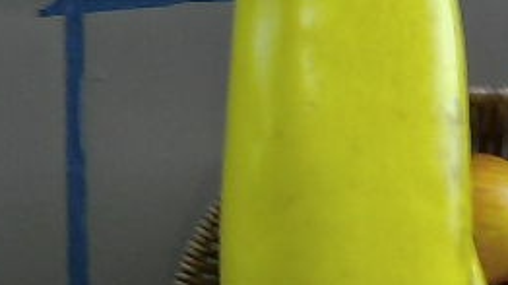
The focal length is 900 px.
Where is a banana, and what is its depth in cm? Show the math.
Location: (344, 161)
Edge pixels: (225, 149), (468, 149)
Apparent size = 468 - 225 = 243 px
Physical size ≈ 3.8 cm
Depth = focal length * physical size / apparent size = 900 * 3.8 / 243 = 14.1 cm
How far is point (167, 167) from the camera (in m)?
0.422
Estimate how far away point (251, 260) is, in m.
0.137
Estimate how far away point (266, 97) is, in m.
0.140
